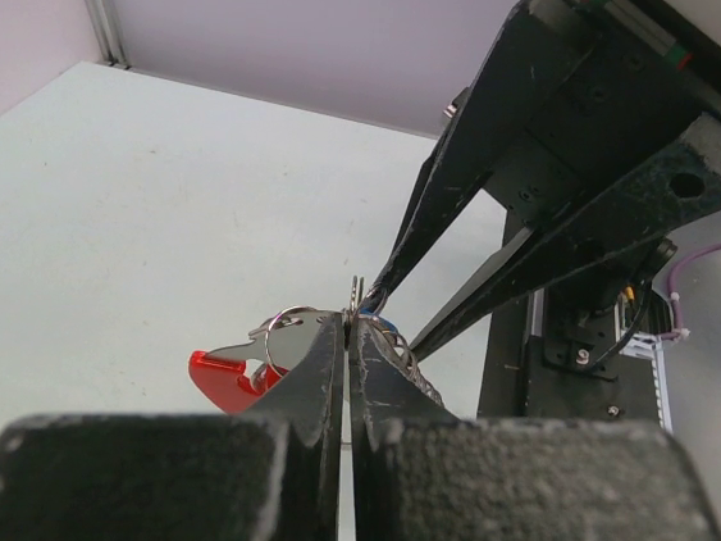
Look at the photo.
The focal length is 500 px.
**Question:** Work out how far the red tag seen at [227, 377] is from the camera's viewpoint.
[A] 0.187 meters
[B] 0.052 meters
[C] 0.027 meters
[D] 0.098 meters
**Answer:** [A] 0.187 meters

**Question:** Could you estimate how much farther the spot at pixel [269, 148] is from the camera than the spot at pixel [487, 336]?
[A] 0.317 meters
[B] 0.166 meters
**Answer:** [B] 0.166 meters

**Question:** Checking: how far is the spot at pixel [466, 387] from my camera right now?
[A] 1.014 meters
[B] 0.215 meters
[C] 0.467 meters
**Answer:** [C] 0.467 meters

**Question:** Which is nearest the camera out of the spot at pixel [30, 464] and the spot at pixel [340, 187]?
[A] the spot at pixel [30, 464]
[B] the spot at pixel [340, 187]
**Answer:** [A] the spot at pixel [30, 464]

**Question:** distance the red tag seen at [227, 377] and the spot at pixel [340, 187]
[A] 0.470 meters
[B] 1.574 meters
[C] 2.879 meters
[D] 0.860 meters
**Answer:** [A] 0.470 meters

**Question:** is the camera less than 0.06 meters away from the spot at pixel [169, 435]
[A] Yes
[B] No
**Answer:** [A] Yes

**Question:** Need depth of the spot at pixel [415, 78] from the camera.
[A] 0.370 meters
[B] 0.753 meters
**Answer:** [B] 0.753 meters

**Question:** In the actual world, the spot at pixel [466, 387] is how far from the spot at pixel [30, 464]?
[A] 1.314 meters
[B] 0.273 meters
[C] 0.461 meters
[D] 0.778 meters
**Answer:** [C] 0.461 meters

